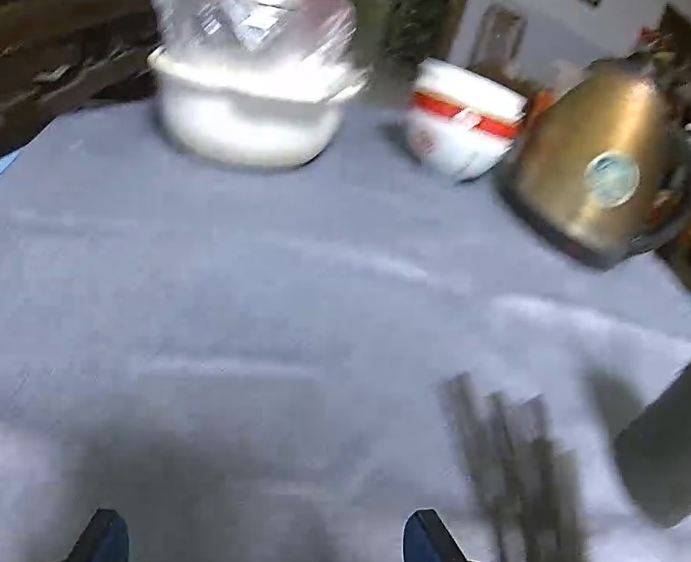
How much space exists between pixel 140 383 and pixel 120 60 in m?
0.56

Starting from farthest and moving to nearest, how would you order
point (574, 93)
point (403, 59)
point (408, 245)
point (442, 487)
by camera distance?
1. point (403, 59)
2. point (574, 93)
3. point (408, 245)
4. point (442, 487)

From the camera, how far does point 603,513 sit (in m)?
0.22

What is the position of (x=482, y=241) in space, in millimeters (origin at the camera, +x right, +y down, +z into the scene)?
(122, -38, 420)

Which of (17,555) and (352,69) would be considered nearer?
(17,555)

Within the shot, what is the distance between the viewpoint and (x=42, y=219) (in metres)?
0.27

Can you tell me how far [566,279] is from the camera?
1.405 ft

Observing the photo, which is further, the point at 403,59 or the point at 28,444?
the point at 403,59

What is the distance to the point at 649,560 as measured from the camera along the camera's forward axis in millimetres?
206

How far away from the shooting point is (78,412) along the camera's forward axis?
17.8 cm

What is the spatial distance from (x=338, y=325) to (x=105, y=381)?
0.13 meters

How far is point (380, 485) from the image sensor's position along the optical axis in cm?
19.7

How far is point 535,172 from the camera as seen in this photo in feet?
1.53

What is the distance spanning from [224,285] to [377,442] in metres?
0.12

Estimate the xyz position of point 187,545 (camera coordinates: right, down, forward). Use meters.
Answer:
(-0.056, 0.095, 0.150)

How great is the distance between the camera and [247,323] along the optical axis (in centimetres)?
25.2

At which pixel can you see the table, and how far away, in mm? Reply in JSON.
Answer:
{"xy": [185, 292], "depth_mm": 257}

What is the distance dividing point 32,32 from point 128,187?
8.70 inches
